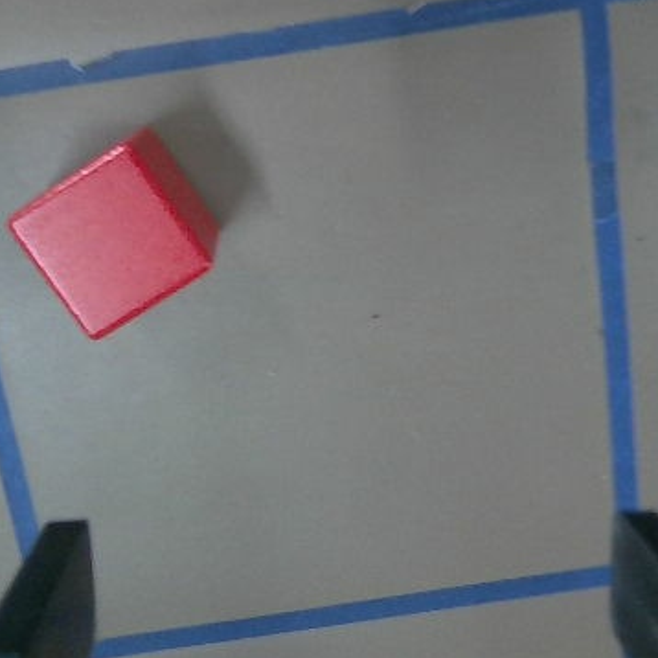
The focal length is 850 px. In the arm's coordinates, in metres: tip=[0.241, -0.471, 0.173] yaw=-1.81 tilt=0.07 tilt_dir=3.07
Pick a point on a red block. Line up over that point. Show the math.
Red block: at (122, 234)
Spot straight below the gripper: (310, 304)
Gap right in the picture ≈ -0.062 m
Gap up in the picture ≈ 0.038 m
Picture right, in the arm's axes = (cos(yaw), sin(yaw)) = (cos(-1.81), sin(-1.81)) = (-0.237, -0.972)
Picture up, in the arm's axes = (-sin(yaw), cos(yaw)) = (0.972, -0.237)
Move = gap right * picture right + gap up * picture up = -0.062 * (-0.237, -0.972) + 0.038 * (0.972, -0.237) = (0.052, 0.051) m
Target = tip + move = (0.241, -0.471) + (0.052, 0.051) = (0.293, -0.420) m
Distance to move = sqrt(0.052^2 + 0.051^2) = 0.073 m
Lined up already (within 0.02 m)? 0.073 >= 0.02, so no
